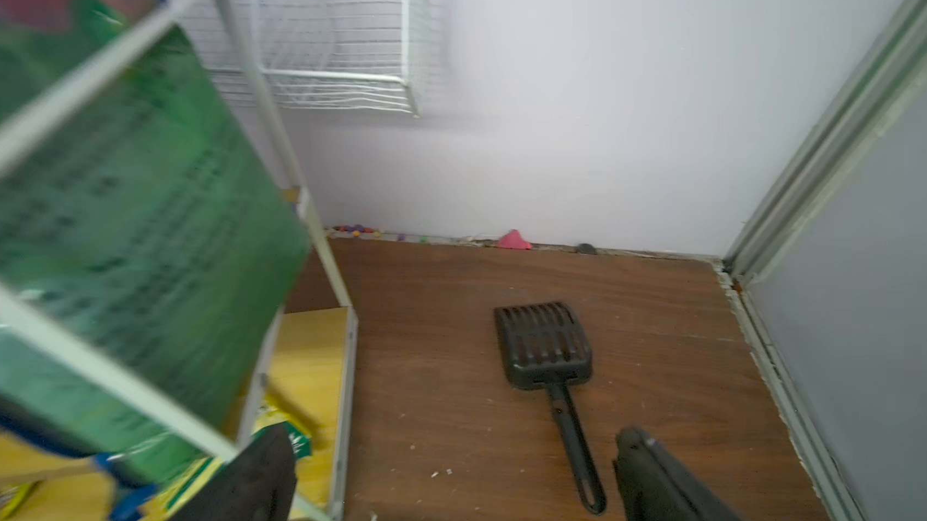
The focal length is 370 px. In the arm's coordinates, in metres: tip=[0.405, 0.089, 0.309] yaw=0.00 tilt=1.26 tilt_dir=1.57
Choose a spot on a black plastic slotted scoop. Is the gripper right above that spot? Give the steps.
Black plastic slotted scoop: at (543, 347)
Spot straight below the gripper: below the picture
Offset right in the picture ≈ 0.099 m
Offset up in the picture ≈ 0.187 m
Picture right, in the arm's axes = (cos(yaw), sin(yaw)) = (cos(0.00), sin(0.00)) = (1.000, 0.000)
Picture up, in the arm's axes = (-sin(yaw), cos(yaw)) = (0.000, 1.000)
Move = offset right × picture right + offset up × picture up = 0.099 × (1.000, 0.000) + 0.187 × (0.000, 1.000) = (0.099, 0.187) m
New position = tip + move = (0.405, 0.089) + (0.099, 0.187) = (0.504, 0.276) m
Length of the move = √(0.099² + 0.187²) = 0.212 m
Lined up (within 0.02 m)? 0.212 ≥ 0.02, so no
